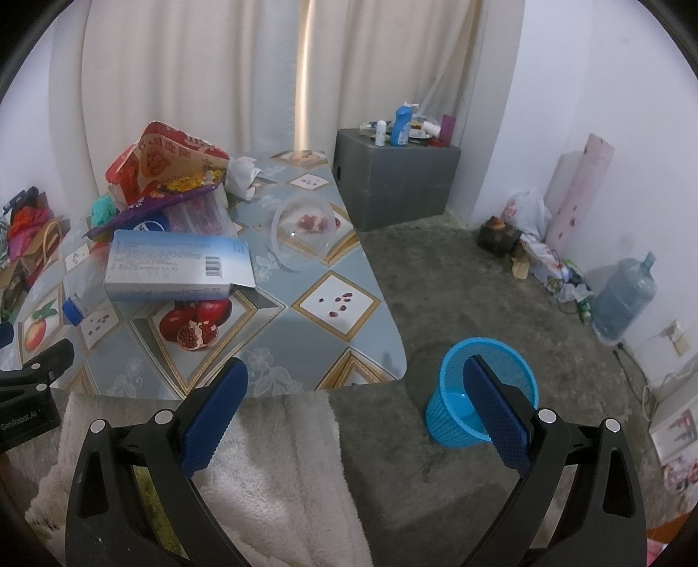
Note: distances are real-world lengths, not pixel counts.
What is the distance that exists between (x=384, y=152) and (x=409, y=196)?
30.2 cm

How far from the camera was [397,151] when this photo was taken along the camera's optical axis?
1.00 meters

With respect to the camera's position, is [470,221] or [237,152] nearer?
[237,152]

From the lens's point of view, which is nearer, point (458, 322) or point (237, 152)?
point (458, 322)

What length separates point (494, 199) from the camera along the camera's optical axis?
1290 mm

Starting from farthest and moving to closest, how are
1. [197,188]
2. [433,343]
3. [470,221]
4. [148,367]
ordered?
1. [470,221]
2. [433,343]
3. [197,188]
4. [148,367]

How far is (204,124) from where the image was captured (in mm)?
948

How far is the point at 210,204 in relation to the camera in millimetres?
285

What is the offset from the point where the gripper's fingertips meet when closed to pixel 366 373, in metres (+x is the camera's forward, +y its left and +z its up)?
(0.115, -0.009, -0.041)

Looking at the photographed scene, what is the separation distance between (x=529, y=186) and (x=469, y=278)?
0.79m

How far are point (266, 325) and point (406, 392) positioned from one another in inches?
22.01

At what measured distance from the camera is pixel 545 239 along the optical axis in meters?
1.26

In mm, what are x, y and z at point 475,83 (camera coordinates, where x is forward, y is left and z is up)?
(1006, -628, 1084)

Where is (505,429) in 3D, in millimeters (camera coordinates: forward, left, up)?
(68, -48, -44)

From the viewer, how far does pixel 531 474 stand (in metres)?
0.04

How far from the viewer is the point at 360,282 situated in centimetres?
33.0

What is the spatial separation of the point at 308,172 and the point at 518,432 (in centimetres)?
59.1

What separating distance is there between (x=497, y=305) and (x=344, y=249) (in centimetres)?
84.8

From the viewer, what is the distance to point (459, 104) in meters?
1.19

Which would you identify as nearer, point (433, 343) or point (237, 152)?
point (433, 343)

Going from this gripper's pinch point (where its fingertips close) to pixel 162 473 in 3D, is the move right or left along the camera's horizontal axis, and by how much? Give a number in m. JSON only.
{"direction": "left", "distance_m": 0.048}

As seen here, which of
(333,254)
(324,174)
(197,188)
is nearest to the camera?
(197,188)

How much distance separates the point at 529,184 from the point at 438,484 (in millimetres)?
1537

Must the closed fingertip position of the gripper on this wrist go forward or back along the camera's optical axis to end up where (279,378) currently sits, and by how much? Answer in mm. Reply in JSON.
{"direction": "forward", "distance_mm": 99}

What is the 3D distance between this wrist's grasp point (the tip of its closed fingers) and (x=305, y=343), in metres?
0.14

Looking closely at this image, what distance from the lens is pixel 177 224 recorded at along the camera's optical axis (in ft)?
0.83

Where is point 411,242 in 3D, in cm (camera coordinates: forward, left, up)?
(121.4, -25.2, 22.0)
